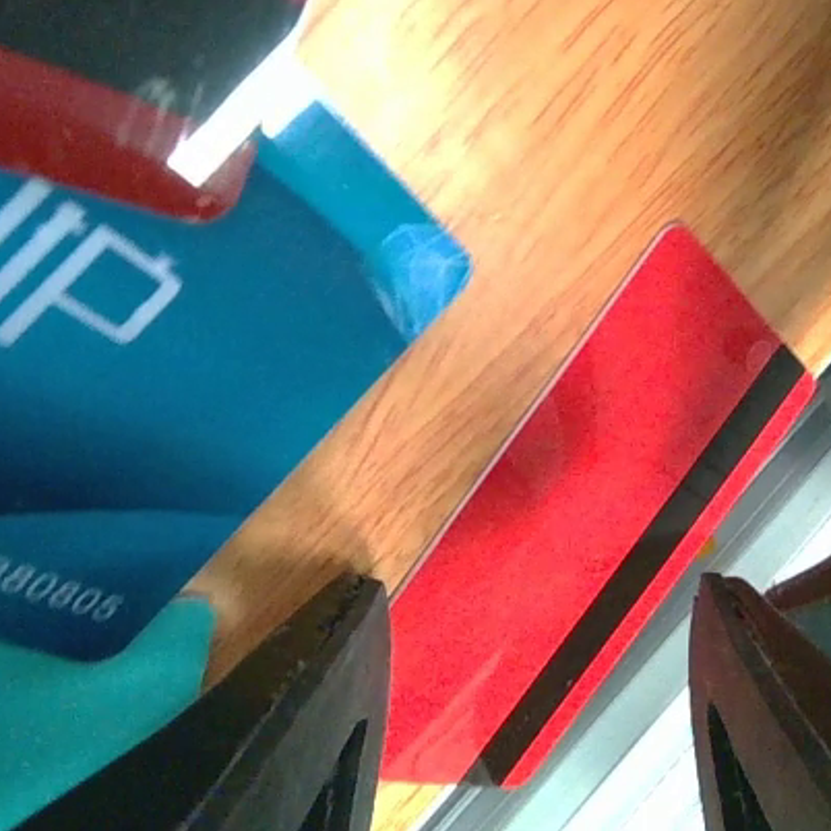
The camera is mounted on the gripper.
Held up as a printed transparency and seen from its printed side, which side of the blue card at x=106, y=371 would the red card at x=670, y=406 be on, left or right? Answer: right
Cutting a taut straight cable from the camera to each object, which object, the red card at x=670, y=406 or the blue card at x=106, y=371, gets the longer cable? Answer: the red card
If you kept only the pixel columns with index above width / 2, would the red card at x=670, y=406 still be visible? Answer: yes
